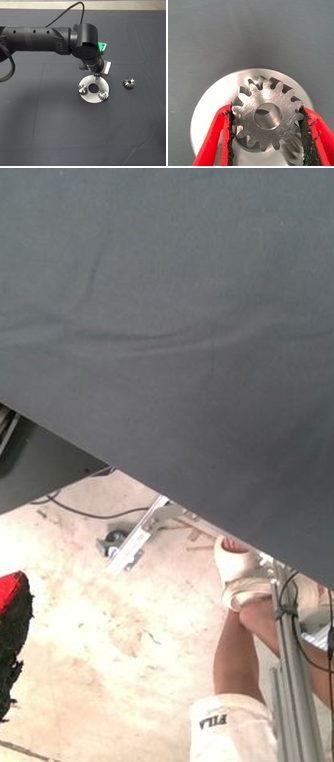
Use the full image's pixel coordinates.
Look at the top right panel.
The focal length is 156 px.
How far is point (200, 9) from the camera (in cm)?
15.5
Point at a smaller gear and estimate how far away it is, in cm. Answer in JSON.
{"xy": [267, 114], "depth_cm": 9.6}
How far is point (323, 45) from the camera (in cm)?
18.2
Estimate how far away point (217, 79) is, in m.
0.166
